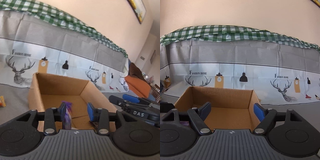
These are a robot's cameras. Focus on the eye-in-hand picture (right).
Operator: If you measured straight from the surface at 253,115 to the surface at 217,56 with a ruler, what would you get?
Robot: 445 millimetres
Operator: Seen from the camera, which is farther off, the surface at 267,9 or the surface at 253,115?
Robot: the surface at 267,9
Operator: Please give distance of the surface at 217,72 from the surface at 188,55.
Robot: 255 millimetres
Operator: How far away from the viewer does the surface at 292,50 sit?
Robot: 665 millimetres
